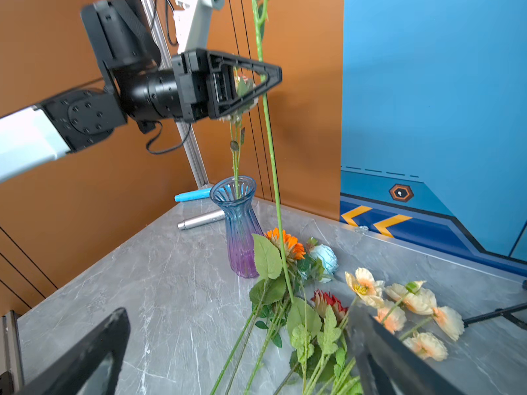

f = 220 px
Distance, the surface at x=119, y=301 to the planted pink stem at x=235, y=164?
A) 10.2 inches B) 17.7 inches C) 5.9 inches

B

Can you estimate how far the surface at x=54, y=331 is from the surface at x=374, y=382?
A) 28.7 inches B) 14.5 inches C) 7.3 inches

A

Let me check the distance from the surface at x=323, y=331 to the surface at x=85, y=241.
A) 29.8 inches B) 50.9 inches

A

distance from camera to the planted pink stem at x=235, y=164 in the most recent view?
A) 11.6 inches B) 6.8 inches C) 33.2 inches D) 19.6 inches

D

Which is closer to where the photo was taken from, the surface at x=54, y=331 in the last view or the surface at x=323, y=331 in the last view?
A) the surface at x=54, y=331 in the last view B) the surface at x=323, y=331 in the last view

B

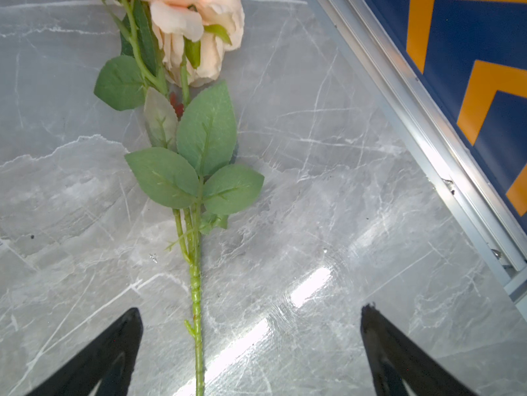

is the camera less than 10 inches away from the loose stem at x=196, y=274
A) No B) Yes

B

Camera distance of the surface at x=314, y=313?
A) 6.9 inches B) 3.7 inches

A

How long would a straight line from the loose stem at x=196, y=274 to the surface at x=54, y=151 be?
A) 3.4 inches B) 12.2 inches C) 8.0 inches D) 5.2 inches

D

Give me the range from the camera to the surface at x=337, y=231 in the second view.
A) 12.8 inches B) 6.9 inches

B

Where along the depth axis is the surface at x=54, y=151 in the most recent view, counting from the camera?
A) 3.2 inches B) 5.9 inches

B

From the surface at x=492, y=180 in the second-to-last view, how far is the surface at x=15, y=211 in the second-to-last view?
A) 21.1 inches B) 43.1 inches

B

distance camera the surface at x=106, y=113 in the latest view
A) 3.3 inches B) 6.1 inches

B

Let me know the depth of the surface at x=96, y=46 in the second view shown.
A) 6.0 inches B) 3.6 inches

A

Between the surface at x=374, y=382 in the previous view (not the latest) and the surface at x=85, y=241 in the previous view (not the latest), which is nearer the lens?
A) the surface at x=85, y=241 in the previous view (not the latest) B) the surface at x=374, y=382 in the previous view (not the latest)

B

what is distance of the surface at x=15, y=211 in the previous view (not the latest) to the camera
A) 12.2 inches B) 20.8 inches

B

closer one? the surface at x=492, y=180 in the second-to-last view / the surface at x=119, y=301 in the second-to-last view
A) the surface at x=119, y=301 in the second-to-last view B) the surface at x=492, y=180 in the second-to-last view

B

